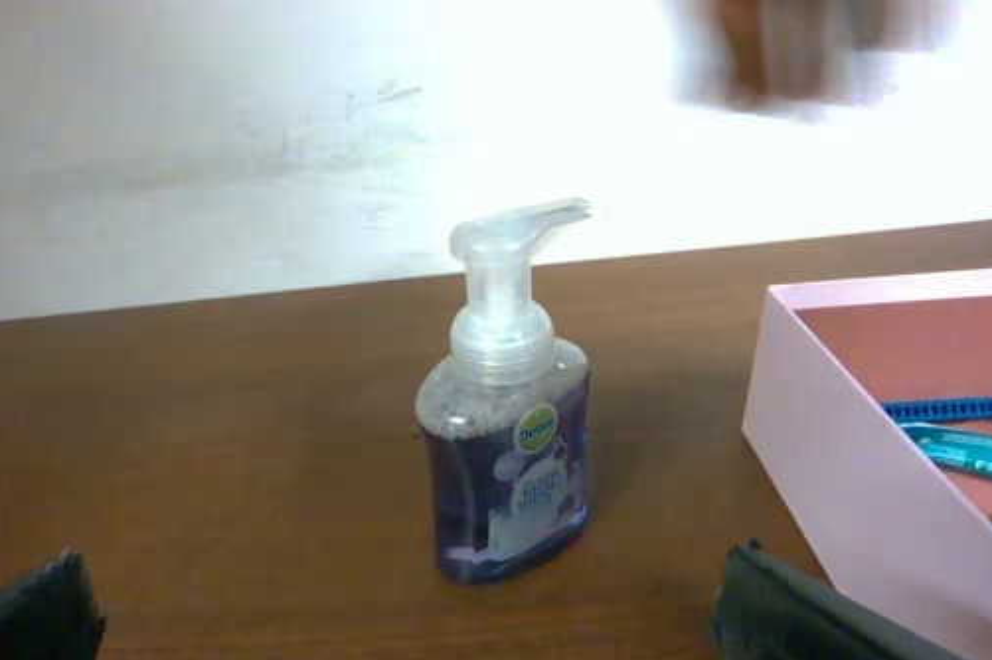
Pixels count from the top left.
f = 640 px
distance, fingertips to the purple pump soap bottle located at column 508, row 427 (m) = 0.167
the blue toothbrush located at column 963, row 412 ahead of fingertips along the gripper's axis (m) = 0.222
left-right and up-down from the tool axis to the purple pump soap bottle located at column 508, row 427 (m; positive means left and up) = -0.040, -0.066
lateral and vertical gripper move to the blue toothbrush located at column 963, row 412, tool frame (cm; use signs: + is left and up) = -29.6, -10.4
